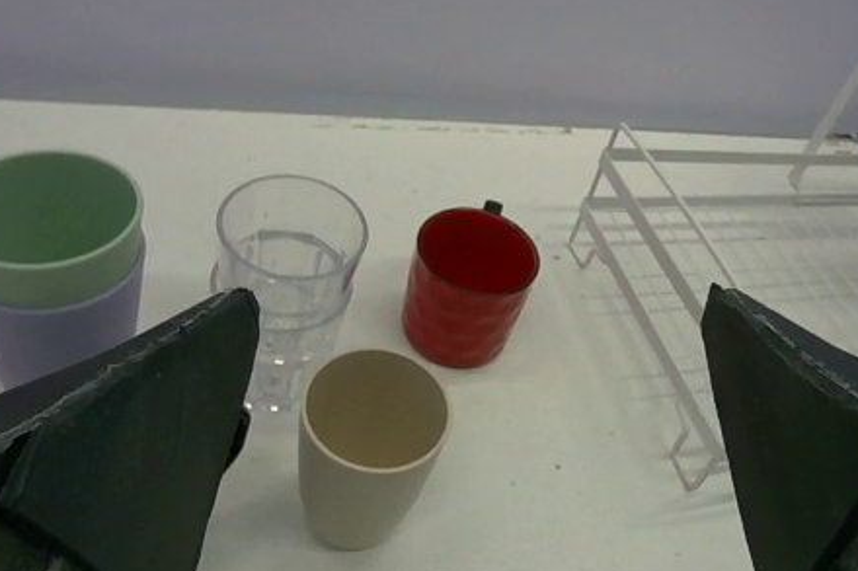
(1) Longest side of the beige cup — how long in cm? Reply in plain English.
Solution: At full length, the beige cup measures close to 11.2 cm.
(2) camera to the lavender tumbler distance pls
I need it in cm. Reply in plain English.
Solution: The lavender tumbler sits 36.5 cm from the camera.
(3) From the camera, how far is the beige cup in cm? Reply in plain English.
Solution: From where the picture was taken, the beige cup is about 44.7 cm away.
